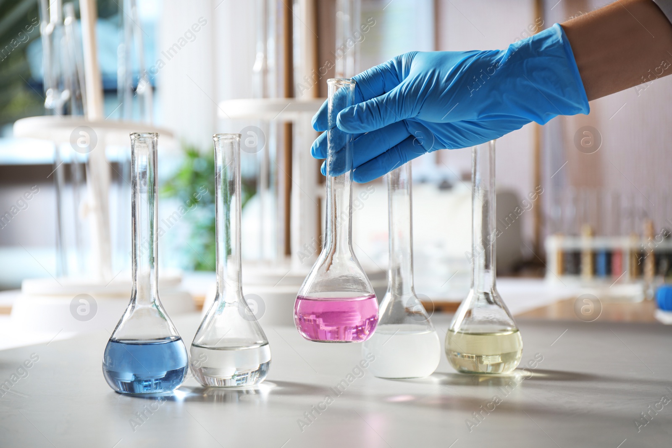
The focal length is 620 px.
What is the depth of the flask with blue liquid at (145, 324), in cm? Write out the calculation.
Opposite edges: (145, 133), (144, 393)
Actual span ~ 25.1 cm
Apparent span = sqrt((145 - 144)**2 + (393 - 133)**2) = 260 px
Depth = focal length * actual span / apparent span = 620 * 25.1 / 260 = 59.9 cm
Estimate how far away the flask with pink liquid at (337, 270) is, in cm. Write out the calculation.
Opposite edges: (336, 78), (336, 342)
Actual span ~ 26.0 cm
Apparent span = 342 - 78 = 264 px
Depth = focal length * actual span / apparent span = 620 * 26.0 / 264 = 61.1 cm
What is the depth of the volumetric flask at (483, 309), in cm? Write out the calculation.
Opposite edges: (483, 142), (483, 374)
Actual span ~ 25.7 cm
Apparent span = 374 - 142 = 232 px
Depth = focal length * actual span / apparent span = 620 * 25.7 / 232 = 68.7 cm
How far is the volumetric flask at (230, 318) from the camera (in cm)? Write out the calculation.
Opposite edges: (230, 133), (230, 387)
Actual span ~ 25.2 cm
Apparent span = 387 - 133 = 254 px
Depth = focal length * actual span / apparent span = 620 * 25.2 / 254 = 61.5 cm
